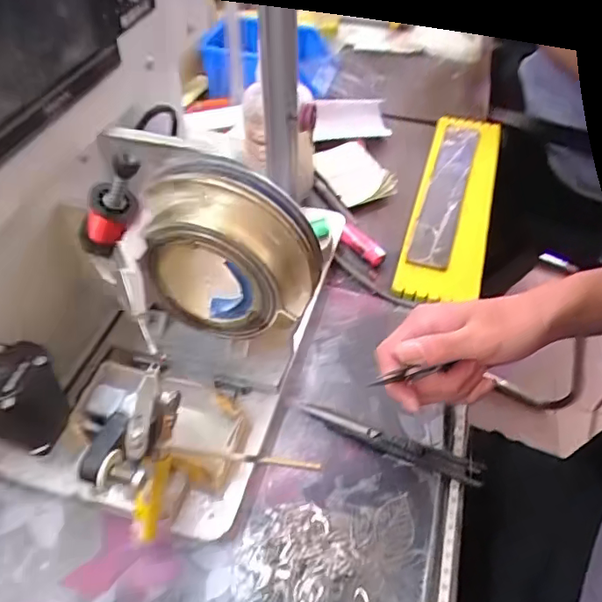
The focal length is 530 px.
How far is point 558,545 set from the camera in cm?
46.8

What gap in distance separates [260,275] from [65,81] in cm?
14.3

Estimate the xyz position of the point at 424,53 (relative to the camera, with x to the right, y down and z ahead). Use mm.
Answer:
(196, -393, 845)

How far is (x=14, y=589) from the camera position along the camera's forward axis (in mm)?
345

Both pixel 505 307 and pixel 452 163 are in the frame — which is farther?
pixel 452 163

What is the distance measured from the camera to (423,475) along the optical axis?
1.303 ft

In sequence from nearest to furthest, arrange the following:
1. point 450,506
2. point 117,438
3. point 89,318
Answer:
point 117,438 < point 450,506 < point 89,318

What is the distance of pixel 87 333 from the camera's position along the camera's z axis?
454mm

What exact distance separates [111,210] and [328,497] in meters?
0.25

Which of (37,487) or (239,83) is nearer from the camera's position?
(37,487)

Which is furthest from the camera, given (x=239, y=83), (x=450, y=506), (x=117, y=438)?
(x=239, y=83)

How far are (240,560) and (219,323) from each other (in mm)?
159

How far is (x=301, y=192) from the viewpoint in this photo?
1.948ft

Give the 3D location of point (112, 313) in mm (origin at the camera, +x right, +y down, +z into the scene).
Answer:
(-150, 10, 424)

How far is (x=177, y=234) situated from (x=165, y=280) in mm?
45

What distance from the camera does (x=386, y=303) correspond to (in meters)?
0.51

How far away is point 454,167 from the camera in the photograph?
640 millimetres

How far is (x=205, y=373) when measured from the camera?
16.27 inches

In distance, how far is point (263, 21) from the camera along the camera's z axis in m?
0.43

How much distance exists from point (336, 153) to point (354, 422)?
1.164 ft

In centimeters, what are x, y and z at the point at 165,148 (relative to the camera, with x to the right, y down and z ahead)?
(-7.9, -8.9, 31.0)

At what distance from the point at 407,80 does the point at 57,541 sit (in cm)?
71.6

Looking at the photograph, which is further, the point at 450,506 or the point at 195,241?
the point at 450,506
